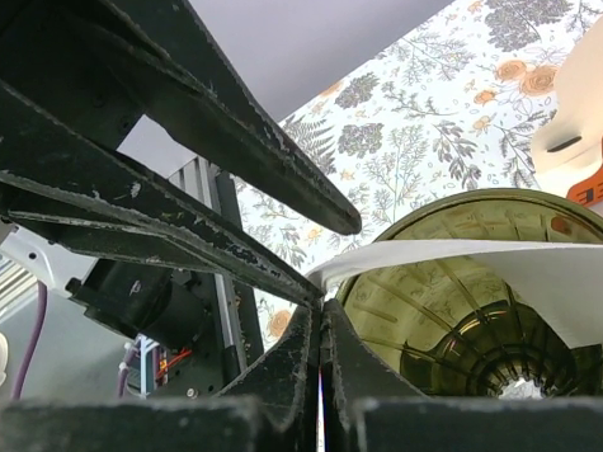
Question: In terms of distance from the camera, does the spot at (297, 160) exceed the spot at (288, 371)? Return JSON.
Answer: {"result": true}

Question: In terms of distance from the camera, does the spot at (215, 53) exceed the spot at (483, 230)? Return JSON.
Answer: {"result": false}

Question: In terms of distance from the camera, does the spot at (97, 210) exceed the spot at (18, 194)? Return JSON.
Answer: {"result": false}

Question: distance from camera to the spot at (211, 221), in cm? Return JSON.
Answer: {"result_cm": 11.2}

